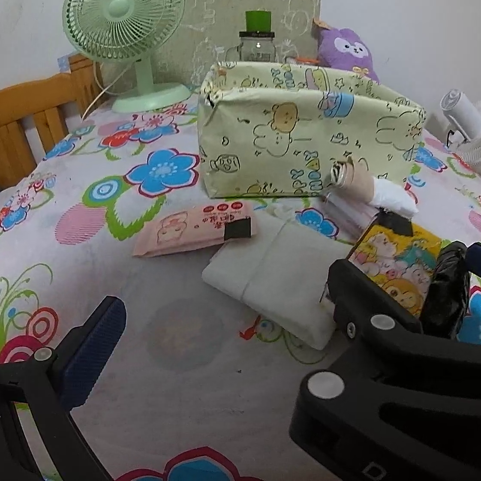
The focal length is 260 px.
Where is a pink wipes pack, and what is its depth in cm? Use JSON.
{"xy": [209, 224], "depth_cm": 18.3}
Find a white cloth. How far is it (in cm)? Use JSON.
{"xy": [276, 271], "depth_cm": 15.0}
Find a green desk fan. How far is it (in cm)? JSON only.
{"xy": [117, 21], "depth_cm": 29.9}
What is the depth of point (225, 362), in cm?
13.0
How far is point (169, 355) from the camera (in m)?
0.13
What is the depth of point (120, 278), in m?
0.17
